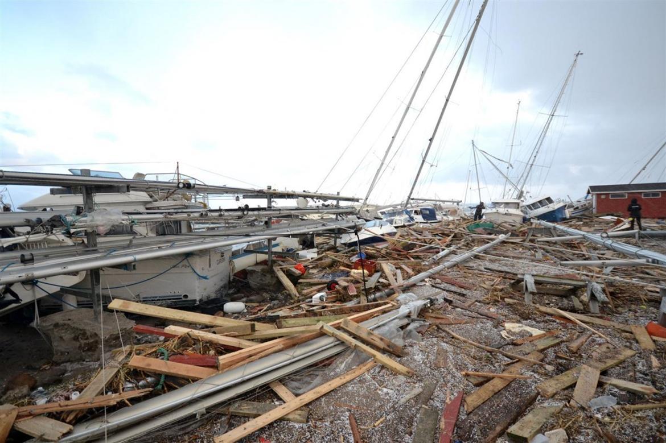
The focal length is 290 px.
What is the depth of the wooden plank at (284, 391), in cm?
376.1
